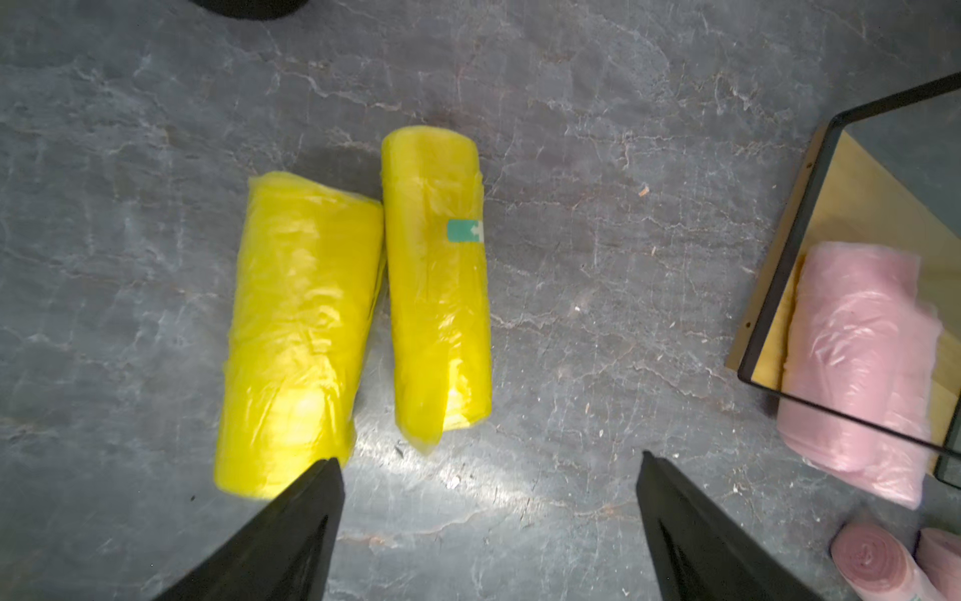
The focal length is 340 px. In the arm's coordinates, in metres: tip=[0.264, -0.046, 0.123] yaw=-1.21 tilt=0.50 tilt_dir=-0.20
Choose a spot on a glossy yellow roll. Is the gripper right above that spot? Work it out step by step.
Glossy yellow roll: pixel (312, 245)
Where the gripper would land: (446, 397)
Offset right in the picture ≈ -0.056 m
Offset up in the picture ≈ 0.066 m
Picture right, in the arm's axes = (cos(yaw), sin(yaw)) = (cos(-1.21), sin(-1.21)) = (0.353, -0.936)
Picture up, in the arm's axes = (-sin(yaw), cos(yaw)) = (0.936, 0.353)
Move = offset right × picture right + offset up × picture up = -0.056 × (0.353, -0.936) + 0.066 × (0.936, 0.353) = (0.042, 0.076) m
New position = tip + move = (0.264, -0.046) + (0.042, 0.076) = (0.306, 0.030) m
Distance to move = √(0.042² + 0.076²) = 0.087 m
Lined up (within 0.02 m)? 0.087 ≥ 0.02, so no
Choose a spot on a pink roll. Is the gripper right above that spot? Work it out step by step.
Pink roll: pixel (876, 564)
Where the gripper would land: (446, 397)
Offset right in the picture ≈ 0.370 m
Offset up in the picture ≈ -0.183 m
Picture right, in the arm's axes = (cos(yaw), sin(yaw)) = (cos(-1.21), sin(-1.21)) = (0.353, -0.936)
Picture up, in the arm's axes = (-sin(yaw), cos(yaw)) = (0.936, 0.353)
Move = offset right × picture right + offset up × picture up = 0.370 × (0.353, -0.936) + (-0.183) × (0.936, 0.353) = (-0.041, -0.411) m
New position = tip + move = (0.264, -0.046) + (-0.041, -0.411) = (0.223, -0.457) m
Distance to move = √((-0.041)² + (-0.411)²) = 0.413 m
Lined up (within 0.02 m)? 0.413 ≥ 0.02, so no
